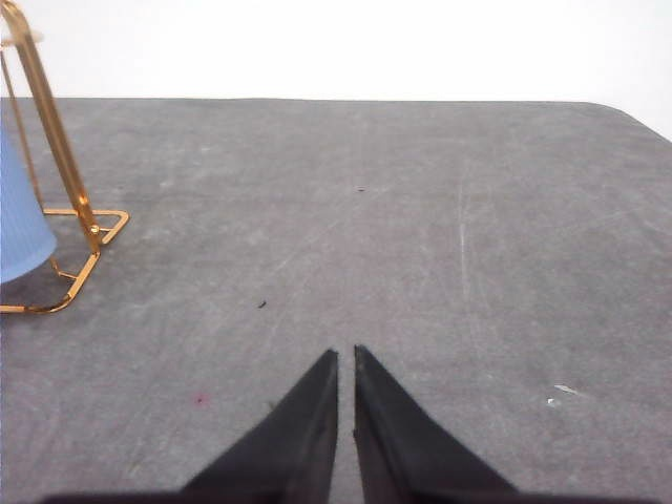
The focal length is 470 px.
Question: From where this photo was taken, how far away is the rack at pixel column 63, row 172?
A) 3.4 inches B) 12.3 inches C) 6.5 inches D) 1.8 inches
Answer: B

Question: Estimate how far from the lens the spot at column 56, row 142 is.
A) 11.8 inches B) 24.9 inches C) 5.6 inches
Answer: A

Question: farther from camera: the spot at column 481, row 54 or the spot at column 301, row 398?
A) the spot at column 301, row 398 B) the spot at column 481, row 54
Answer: B

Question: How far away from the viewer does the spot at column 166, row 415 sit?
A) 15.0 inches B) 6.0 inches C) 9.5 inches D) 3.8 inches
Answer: C

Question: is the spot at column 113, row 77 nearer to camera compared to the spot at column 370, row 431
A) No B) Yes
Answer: A

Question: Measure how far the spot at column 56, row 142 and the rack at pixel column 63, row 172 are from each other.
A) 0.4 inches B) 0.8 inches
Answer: B

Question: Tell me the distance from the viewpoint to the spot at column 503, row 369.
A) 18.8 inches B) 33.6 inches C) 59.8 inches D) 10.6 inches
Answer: D

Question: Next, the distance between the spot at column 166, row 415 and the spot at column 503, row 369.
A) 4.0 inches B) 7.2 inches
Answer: B

